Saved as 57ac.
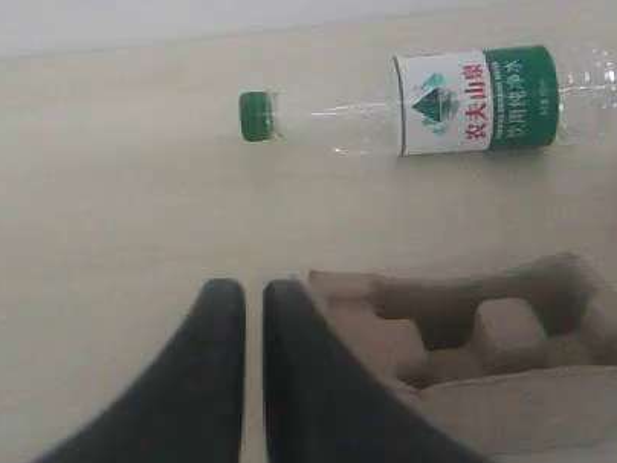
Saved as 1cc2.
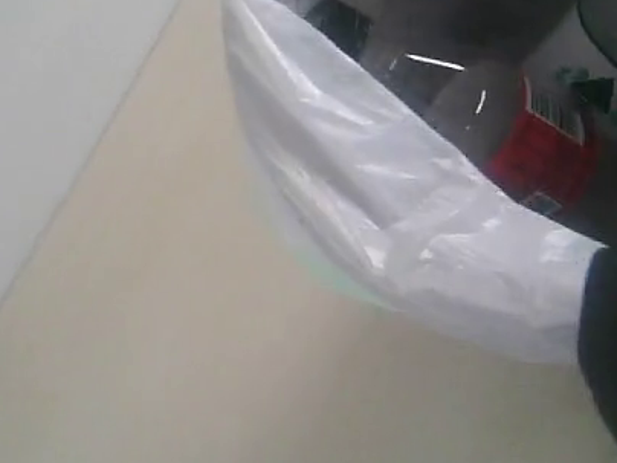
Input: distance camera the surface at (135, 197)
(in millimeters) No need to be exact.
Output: That's 582 millimeters.
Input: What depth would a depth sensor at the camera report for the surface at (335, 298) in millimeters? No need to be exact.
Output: It's about 489 millimeters away.
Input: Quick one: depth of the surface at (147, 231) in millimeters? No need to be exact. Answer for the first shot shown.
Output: It's about 450 millimeters away.
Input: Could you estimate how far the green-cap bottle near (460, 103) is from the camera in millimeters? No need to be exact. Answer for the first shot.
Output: About 458 millimeters from the camera.
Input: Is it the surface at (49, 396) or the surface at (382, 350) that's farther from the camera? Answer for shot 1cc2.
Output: Farther: the surface at (49, 396)
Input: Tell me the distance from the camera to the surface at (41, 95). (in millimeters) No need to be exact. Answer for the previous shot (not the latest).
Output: It's about 608 millimeters away.
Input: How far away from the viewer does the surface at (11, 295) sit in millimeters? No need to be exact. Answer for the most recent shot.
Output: Somewhere near 603 millimeters.
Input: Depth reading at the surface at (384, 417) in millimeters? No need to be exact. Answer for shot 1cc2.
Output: The surface at (384, 417) sits about 455 millimeters away.
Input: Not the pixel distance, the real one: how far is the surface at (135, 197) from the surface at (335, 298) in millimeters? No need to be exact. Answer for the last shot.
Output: Looks like 191 millimeters.
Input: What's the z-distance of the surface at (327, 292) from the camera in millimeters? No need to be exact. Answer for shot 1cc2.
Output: 492 millimeters or so.
